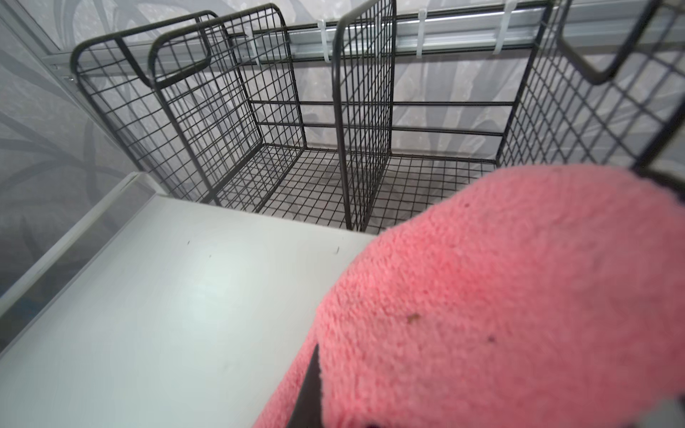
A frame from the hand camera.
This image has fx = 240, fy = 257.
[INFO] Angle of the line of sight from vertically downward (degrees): 41
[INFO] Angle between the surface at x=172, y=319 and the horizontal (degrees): 0
